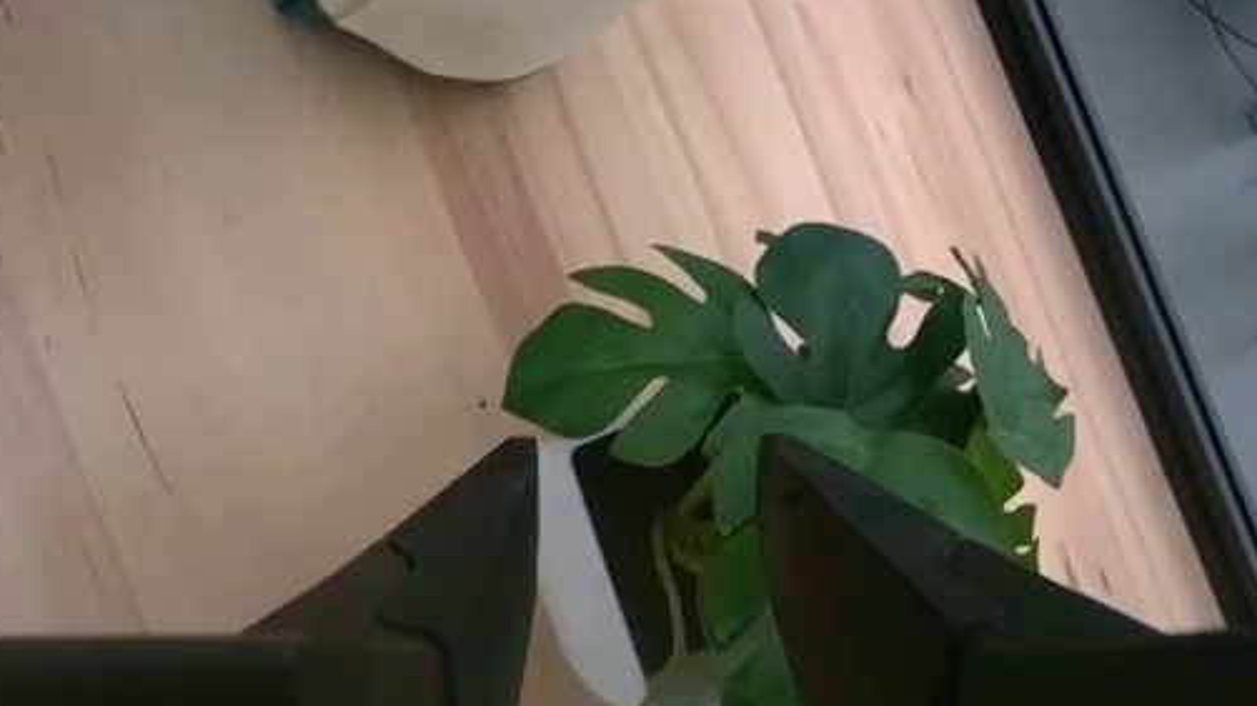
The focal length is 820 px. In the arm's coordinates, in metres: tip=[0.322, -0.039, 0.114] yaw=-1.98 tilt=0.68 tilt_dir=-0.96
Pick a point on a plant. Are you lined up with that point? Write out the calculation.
Plant: pixel (930, 424)
Going straight down, the gripper lands at: (435, 484)
Error right in the picture ≈ 0.060 m
Error up in the picture ≈ 0.009 m
Picture right, in the arm's axes = (cos(yaw), sin(yaw)) = (cos(-1.98), sin(-1.98)) = (-0.398, -0.917)
Picture up, in the arm's axes = (-sin(yaw), cos(yaw)) = (0.917, -0.398)
Move = error right × picture right + error up × picture up = 0.060 × (-0.398, -0.917) + 0.009 × (0.917, -0.398) = (-0.016, -0.059) m
Target = tip + move = (0.322, -0.039) + (-0.016, -0.059) = (0.306, -0.098) m
Length of the move = √((-0.016)² + (-0.059)²) = 0.061 m
Lined up (within 0.02 m)? 0.061 ≥ 0.02, so no
